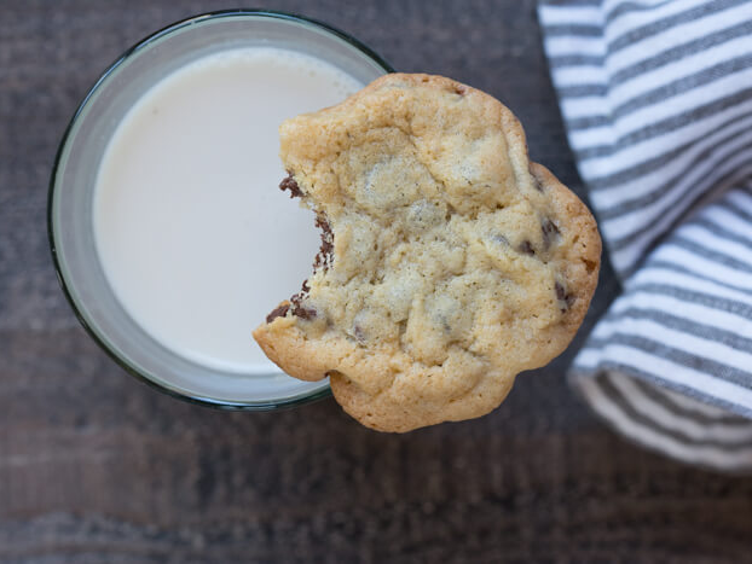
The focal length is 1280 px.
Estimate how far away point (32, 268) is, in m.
0.304
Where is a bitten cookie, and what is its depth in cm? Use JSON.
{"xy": [427, 255], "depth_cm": 24.5}
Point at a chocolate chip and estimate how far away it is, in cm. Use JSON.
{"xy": [324, 244], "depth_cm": 24.6}
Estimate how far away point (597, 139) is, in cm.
29.7
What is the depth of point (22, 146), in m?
0.304
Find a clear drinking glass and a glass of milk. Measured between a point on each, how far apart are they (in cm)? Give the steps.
Clear drinking glass: at (85, 176), depth ≈ 27.9 cm
Glass of milk: at (197, 199), depth ≈ 27.7 cm
Gap across the image ≈ 2.5 cm
Depth gap = 27.9 - 27.7 = 0.2 cm
Straight-line distance = √(gap across the image² + depth gap²) = √(2.5² + 0.2²) = 2.5 cm
